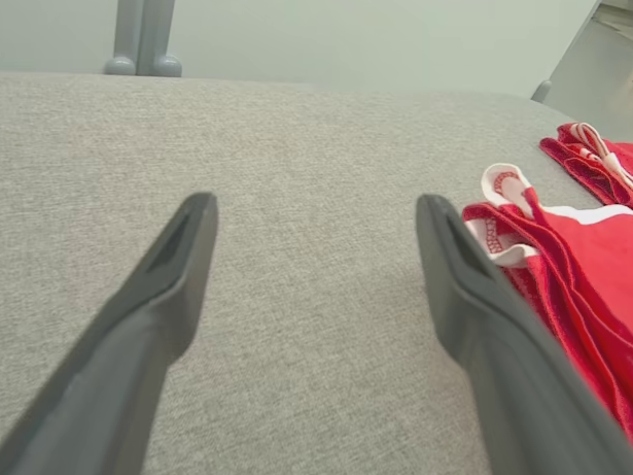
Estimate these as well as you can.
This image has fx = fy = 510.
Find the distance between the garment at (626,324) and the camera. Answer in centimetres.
The estimated depth of the garment at (626,324) from the camera is 22.4 centimetres.

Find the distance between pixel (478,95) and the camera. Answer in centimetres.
The estimated depth of pixel (478,95) from the camera is 56.3 centimetres.

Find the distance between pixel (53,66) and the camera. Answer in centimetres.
The estimated depth of pixel (53,66) from the camera is 59.6 centimetres.

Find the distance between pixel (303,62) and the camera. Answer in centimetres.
The estimated depth of pixel (303,62) from the camera is 79.8 centimetres.

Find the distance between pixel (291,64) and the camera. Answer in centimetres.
The estimated depth of pixel (291,64) from the camera is 78.9 centimetres.

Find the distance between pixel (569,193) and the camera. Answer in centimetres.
The estimated depth of pixel (569,193) from the camera is 41.3 centimetres.

